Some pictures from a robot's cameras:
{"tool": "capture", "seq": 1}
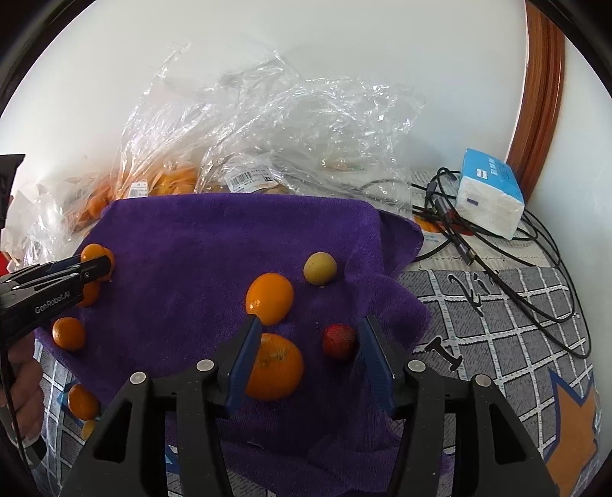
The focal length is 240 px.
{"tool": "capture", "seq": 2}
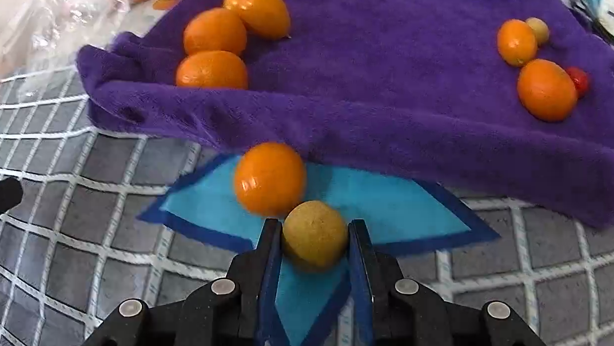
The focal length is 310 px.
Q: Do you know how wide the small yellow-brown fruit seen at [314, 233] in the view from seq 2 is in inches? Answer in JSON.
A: {"value_in": 1.0}
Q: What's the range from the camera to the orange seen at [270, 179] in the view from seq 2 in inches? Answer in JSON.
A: {"value_in": 4.8}
